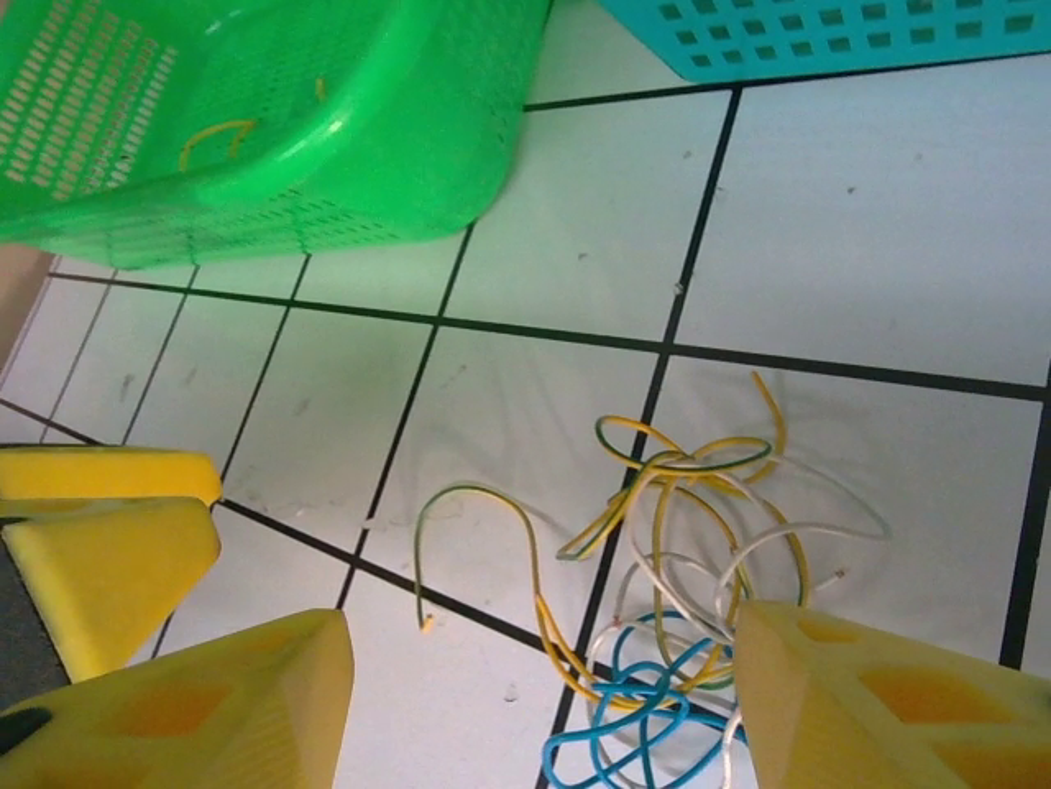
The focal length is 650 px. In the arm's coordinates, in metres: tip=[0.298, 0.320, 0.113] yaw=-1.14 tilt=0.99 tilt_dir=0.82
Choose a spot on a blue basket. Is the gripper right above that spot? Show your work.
Blue basket: pixel (710, 40)
Going straight down, the gripper lands at: (722, 660)
Offset right in the image ≈ 0.030 m
Offset up in the image ≈ 0.177 m
Image right, in the arm's axes = (cos(yaw), sin(yaw)) = (cos(-1.14), sin(-1.14)) = (0.418, -0.909)
Image up, in the arm's axes = (-sin(yaw), cos(yaw)) = (0.909, 0.418)
Move = offset right × image right + offset up × image up = 0.030 × (0.418, -0.909) + 0.177 × (0.909, 0.418) = (0.173, 0.047) m
Goal = tip + move = (0.298, 0.320) + (0.173, 0.047) = (0.471, 0.367) m
Distance to move = √(0.173² + 0.047²) = 0.179 m
Lined up (within 0.02 m)? 0.179 ≥ 0.02, so no
